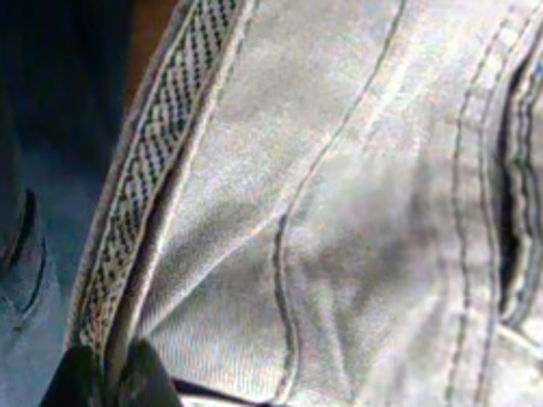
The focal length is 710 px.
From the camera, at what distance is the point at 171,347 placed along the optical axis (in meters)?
0.139

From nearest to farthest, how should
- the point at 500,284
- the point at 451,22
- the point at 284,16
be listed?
the point at 284,16 < the point at 451,22 < the point at 500,284

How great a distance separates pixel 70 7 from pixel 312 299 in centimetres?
7.9

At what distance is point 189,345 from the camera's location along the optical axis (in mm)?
139

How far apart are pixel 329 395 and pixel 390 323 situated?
0.021 meters

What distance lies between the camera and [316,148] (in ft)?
0.475

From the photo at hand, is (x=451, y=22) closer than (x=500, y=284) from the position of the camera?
Yes

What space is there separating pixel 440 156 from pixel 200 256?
63 mm

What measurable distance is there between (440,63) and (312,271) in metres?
0.051

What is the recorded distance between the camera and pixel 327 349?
0.522ft

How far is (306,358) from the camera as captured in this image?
0.156 m

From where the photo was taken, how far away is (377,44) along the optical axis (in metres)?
0.143

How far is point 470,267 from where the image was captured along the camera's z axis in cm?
17.7

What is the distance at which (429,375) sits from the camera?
178 millimetres

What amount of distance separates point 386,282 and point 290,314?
0.084ft

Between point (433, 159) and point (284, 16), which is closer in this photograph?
point (284, 16)

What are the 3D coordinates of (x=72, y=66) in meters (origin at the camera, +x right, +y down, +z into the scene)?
(-0.041, -0.028, 0.140)

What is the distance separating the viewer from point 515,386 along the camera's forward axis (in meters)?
0.189

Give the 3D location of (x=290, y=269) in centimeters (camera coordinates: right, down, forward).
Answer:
(0.3, 1.3, 15.0)

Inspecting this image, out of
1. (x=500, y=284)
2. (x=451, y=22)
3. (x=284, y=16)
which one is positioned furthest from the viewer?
(x=500, y=284)

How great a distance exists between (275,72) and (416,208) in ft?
0.171

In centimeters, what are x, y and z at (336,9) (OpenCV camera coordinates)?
(1.2, -3.7, 13.5)
